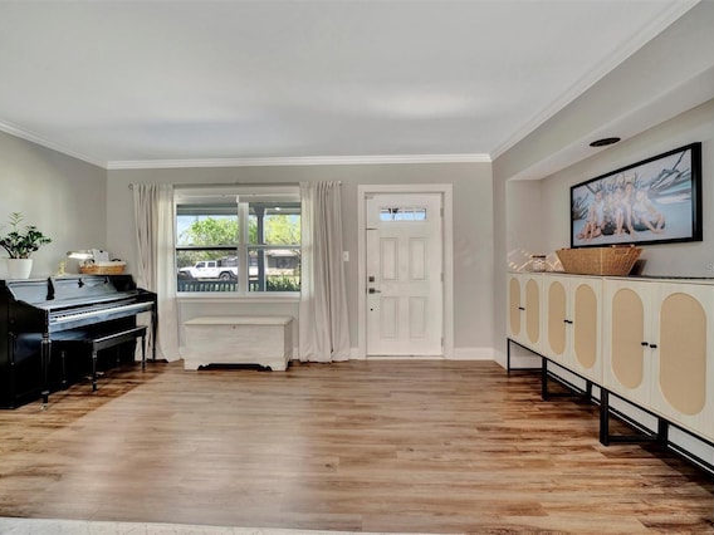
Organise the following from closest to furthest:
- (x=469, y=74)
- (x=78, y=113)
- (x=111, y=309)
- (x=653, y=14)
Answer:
(x=653, y=14) → (x=469, y=74) → (x=78, y=113) → (x=111, y=309)

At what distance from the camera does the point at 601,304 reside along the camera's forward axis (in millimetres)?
2465

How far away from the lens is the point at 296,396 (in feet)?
10.8

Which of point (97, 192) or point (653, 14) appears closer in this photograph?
point (653, 14)

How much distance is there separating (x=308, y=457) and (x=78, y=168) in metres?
4.19

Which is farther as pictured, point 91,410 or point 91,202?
point 91,202

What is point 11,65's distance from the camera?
2.32 meters

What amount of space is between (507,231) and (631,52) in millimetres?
2107

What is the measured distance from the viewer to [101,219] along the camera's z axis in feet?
14.7

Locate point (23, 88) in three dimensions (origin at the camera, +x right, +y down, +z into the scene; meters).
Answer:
(-2.43, -1.30, 2.61)

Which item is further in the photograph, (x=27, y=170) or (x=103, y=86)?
(x=27, y=170)

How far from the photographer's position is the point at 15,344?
2996mm

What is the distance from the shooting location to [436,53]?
2247 millimetres

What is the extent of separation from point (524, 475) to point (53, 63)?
3789 mm

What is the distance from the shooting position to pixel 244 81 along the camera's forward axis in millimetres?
2540

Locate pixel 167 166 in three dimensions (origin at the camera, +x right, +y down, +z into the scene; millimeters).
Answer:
(-2380, -1271, 4548)

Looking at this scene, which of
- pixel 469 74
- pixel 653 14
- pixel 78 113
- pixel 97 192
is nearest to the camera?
pixel 653 14

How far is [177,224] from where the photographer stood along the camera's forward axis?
182 inches

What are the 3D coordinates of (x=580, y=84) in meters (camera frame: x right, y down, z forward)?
(1.57, -1.29, 2.61)

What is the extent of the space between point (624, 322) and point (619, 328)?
62 mm

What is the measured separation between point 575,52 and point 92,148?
4.60 metres

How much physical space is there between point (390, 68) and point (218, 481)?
2.70 m

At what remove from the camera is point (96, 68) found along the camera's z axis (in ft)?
7.74
